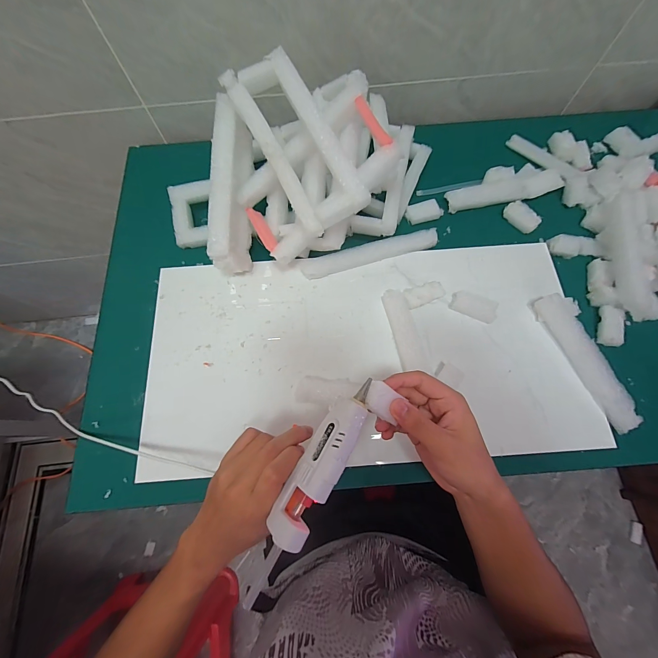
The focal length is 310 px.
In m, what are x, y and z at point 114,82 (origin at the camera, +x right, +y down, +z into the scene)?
(-0.336, -0.386, 0.479)

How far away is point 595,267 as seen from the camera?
0.455 m

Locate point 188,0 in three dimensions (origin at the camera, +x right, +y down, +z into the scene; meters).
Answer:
(-0.184, -0.429, 0.399)

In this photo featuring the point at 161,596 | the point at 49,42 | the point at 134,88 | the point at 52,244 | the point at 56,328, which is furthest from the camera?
the point at 56,328

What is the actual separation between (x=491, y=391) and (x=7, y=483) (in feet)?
4.676

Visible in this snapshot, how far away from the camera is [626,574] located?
2.941 ft

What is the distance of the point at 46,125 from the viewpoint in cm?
53.8

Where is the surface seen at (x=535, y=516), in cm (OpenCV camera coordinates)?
(63.4, 57.5, 93.9)

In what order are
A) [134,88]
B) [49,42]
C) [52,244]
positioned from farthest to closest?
[52,244] → [134,88] → [49,42]

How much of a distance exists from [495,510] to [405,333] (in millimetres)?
216

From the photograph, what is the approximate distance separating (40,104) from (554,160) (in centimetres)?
85.4

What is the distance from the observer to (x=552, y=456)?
1.292 feet

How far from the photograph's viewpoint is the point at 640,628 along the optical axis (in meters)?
0.854

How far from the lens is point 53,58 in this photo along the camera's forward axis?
43.9 centimetres

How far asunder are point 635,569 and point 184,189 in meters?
1.513

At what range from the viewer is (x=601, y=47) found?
50.1 cm

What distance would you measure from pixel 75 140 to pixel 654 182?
98.2cm

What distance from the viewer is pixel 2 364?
111.3 cm

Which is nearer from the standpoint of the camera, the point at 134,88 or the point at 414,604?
the point at 414,604

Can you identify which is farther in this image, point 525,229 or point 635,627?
point 635,627

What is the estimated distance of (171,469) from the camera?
377 millimetres

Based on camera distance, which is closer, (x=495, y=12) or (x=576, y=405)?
(x=576, y=405)

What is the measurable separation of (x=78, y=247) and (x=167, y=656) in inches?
35.36
